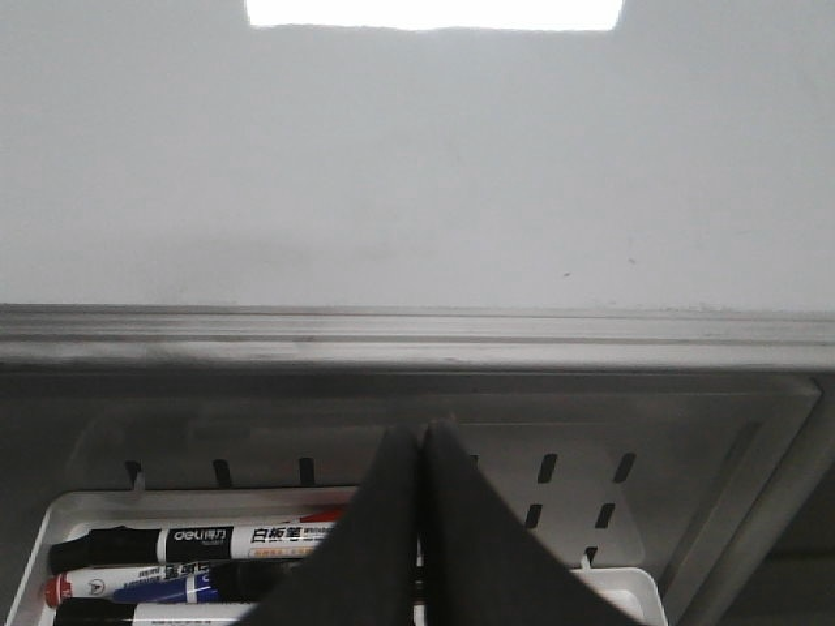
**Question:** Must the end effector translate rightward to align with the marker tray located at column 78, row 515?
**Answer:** No

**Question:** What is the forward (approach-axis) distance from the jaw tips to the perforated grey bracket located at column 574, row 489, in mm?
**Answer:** 174 millimetres

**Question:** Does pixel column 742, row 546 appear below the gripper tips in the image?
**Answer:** Yes

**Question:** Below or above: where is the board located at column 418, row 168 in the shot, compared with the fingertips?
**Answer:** Above

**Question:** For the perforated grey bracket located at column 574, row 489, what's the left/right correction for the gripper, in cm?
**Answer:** Right by 8.0 centimetres

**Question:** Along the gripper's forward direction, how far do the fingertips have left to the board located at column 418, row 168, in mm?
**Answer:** 114 millimetres

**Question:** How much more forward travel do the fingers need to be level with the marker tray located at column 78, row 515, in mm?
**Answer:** 156 millimetres

